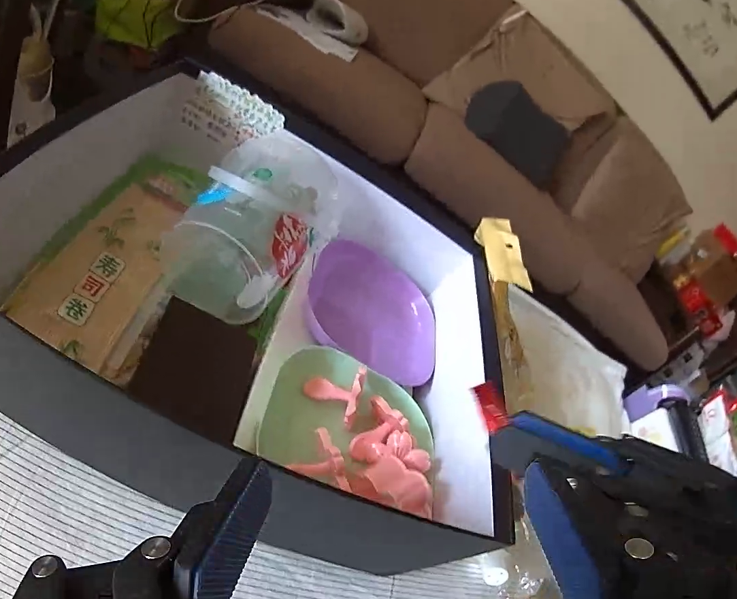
### Depth-wise, the purple dish at pixel (x=373, y=309) or the sushi mat pack at pixel (x=86, y=288): which comes first?
the sushi mat pack

### Which of these is closer to the viewer: the black box at pixel (x=141, y=438) or the green plate at pixel (x=290, y=410)?
the black box

### What distance is the striped tablecloth at pixel (x=71, y=509) from the camera at?
17 centimetres

### which of the point at (x=554, y=24) and the dark brown card at pixel (x=194, y=362) does the camera see from farther away
the point at (x=554, y=24)

### Please compare the point at (x=546, y=246) and the point at (x=703, y=98) and say which is nearer to the camera.
the point at (x=546, y=246)

### Distance, the dark brown card at pixel (x=194, y=362) to the striped tablecloth at pixel (x=71, y=509)?
12 centimetres

### Which is the far one, the point at (x=495, y=11) or the point at (x=324, y=331)?
the point at (x=495, y=11)

### Looking at this photo, what's the depth of the point at (x=518, y=361)?
43 centimetres

